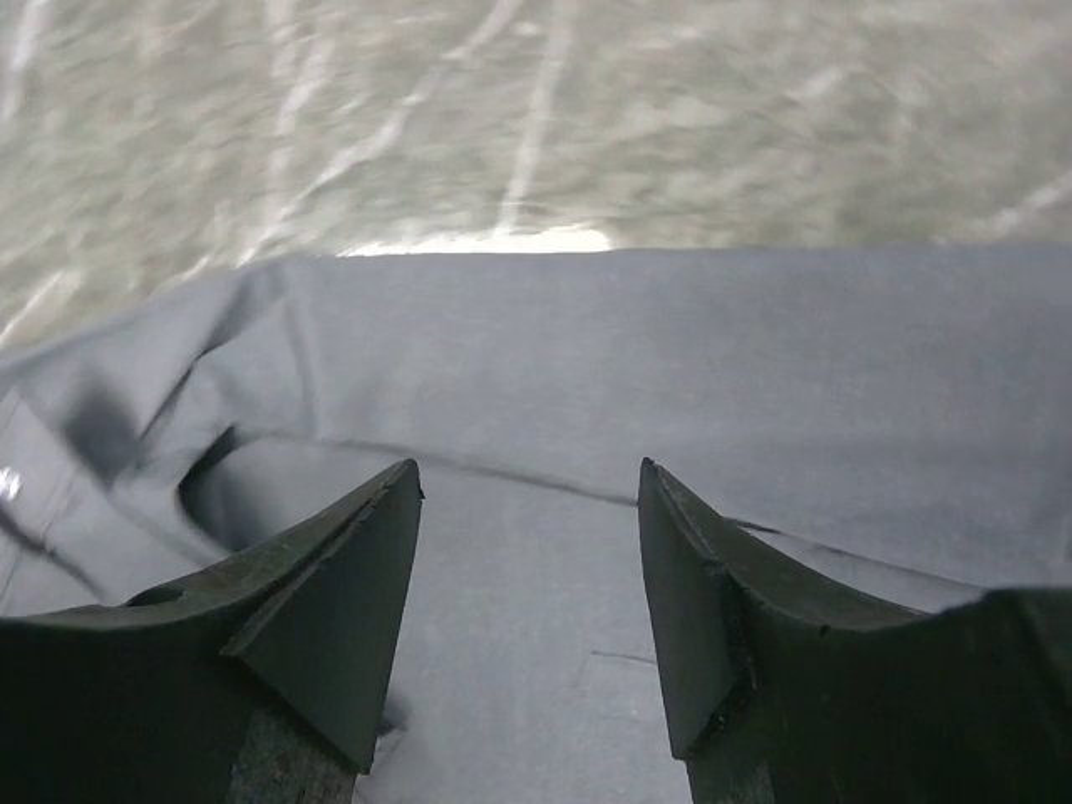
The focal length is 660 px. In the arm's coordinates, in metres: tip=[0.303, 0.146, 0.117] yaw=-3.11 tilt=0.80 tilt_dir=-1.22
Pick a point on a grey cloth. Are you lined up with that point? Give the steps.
Grey cloth: at (861, 402)
Going straight down, the gripper lands at: (623, 415)
Offset right in the image ≈ 0.082 m
Offset up in the image ≈ 0.007 m
Image right, in the arm's axes = (cos(yaw), sin(yaw)) = (cos(-3.11), sin(-3.11)) = (-1.000, -0.032)
Image up, in the arm's axes = (-sin(yaw), cos(yaw)) = (0.032, -1.000)
Move = offset right * image right + offset up * image up = 0.082 * (-1.000, -0.032) + 0.007 * (0.032, -1.000) = (-0.082, -0.010) m
Target = tip + move = (0.303, 0.146) + (-0.082, -0.010) = (0.221, 0.136) m
Distance to move = sqrt((-0.082)^2 + (-0.010)^2) = 0.083 m
Lined up (within 0.02 m)? 0.083 >= 0.02, so no
